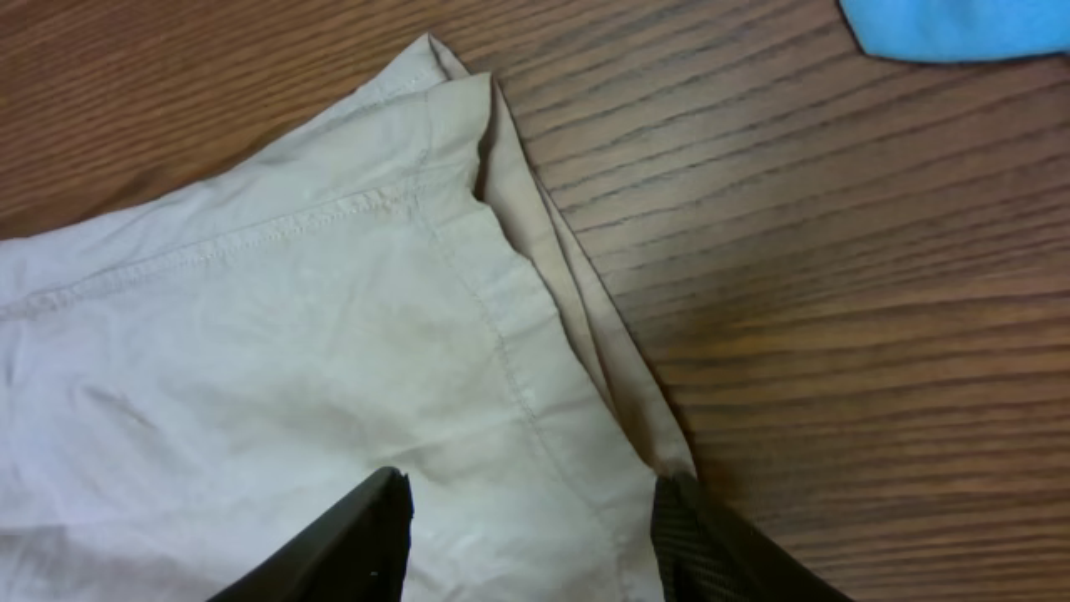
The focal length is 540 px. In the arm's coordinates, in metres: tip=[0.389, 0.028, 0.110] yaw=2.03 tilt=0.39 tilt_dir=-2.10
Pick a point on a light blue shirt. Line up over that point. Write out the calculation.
Light blue shirt: at (908, 30)
Spot straight below the gripper: (598, 358)
Gap right in the image ≈ 0.097 m
Gap up in the image ≈ 0.112 m
Image right, in the arm's axes = (cos(yaw), sin(yaw)) = (cos(2.03), sin(2.03)) = (-0.443, 0.896)
Image up, in the arm's axes = (-sin(yaw), cos(yaw)) = (-0.896, -0.443)
Move = gap right × image right + gap up × image up = 0.097 × (-0.443, 0.896) + 0.112 × (-0.896, -0.443) = (-0.143, 0.037) m
New position = tip + move = (0.389, 0.028) + (-0.143, 0.037) = (0.246, 0.065) m
Distance to move = √((-0.143)² + 0.037²) = 0.148 m
Lined up before the move (within 0.02 m)? 0.148 ≥ 0.02, so no
